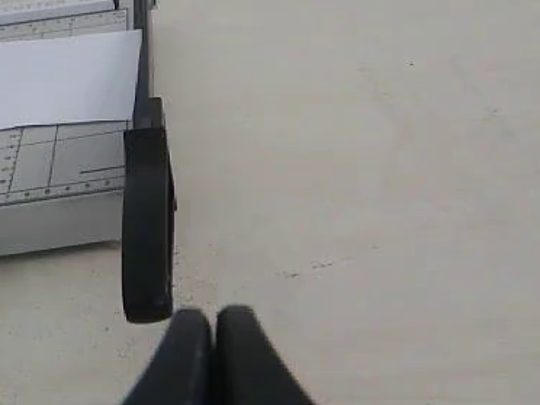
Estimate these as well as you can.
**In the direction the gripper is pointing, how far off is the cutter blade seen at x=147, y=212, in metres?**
Still 0.162 meters.

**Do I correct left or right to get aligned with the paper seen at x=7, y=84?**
Left, that's it.

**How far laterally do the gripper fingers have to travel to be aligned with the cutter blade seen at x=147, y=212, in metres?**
It's 0.025 meters to the left.

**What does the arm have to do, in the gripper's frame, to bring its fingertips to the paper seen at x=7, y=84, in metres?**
Go 0.126 meters to the left, 0.036 meters down and 0.337 meters forward.

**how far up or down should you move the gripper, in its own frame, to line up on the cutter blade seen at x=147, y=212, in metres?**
It's 0.046 meters down.

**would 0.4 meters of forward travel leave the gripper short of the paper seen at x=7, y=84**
no

